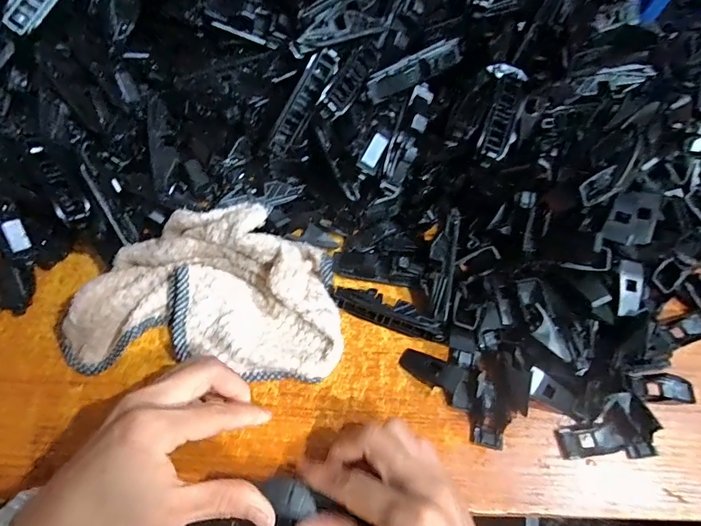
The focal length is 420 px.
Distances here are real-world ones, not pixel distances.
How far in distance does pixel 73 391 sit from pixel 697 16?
599 mm

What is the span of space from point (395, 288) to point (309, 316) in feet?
0.235

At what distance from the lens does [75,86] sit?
29.4cm

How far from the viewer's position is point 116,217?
0.961ft

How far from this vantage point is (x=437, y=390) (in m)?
0.291

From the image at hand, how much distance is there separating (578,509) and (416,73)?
0.300 meters

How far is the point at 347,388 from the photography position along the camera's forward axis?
286mm

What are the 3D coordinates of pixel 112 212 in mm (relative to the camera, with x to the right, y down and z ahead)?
(-170, -36, 291)

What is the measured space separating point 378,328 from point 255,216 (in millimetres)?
118

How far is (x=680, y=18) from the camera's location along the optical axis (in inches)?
15.56

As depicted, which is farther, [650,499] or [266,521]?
[650,499]

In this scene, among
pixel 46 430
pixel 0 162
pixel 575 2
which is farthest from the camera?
pixel 575 2

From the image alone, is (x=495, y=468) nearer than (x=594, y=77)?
Yes

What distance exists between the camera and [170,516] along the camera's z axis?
7.87 inches

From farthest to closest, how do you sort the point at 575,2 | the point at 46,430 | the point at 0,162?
the point at 575,2, the point at 0,162, the point at 46,430

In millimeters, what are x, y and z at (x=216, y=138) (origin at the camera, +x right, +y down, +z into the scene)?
(-104, -95, 318)

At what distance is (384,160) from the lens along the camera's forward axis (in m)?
0.296

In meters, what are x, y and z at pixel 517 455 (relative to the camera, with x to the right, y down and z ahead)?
(0.107, 0.124, 0.280)

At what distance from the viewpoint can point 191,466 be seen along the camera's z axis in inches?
10.18

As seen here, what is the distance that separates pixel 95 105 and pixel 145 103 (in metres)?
0.035

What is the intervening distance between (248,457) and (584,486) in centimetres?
21.1

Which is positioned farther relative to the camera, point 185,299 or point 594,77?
point 594,77

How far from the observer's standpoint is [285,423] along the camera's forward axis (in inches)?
10.70
